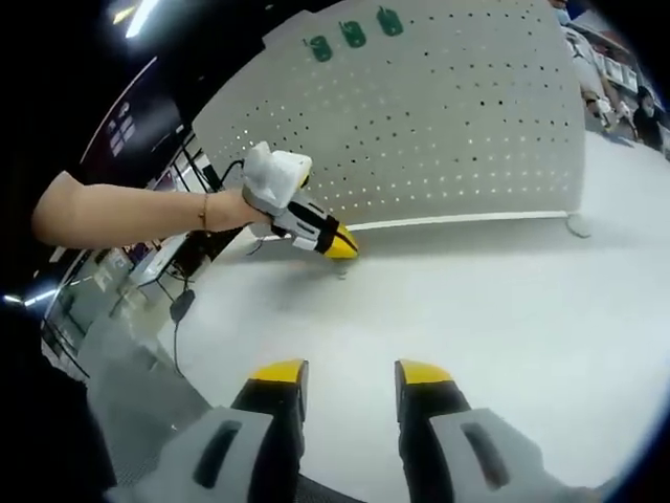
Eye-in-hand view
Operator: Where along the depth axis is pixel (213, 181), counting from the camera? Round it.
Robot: 243 centimetres
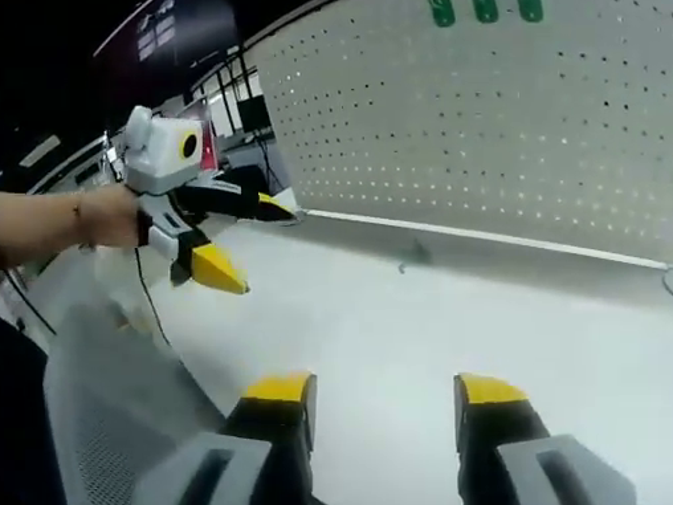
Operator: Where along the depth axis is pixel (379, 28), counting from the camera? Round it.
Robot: 27 centimetres
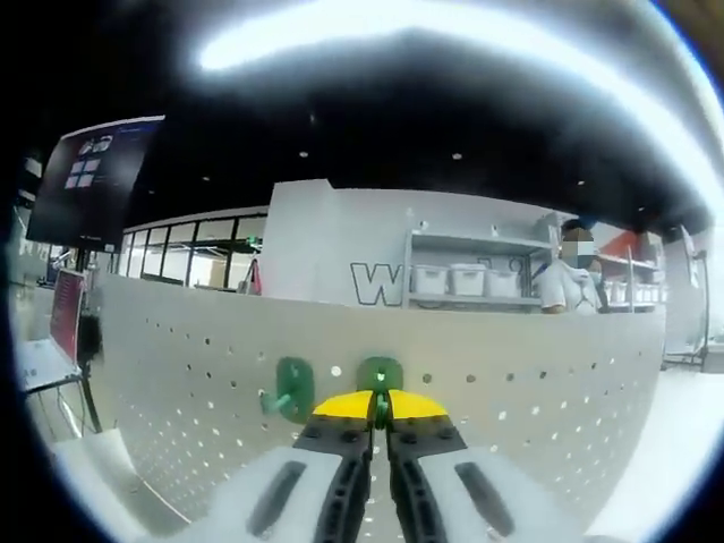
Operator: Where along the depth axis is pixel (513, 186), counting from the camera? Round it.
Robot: 239 centimetres
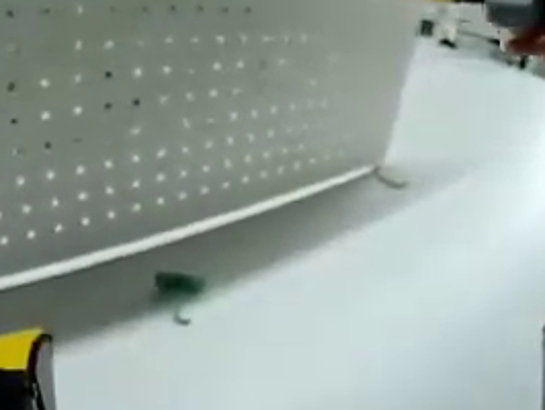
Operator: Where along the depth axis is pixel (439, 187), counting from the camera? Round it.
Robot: 62 centimetres
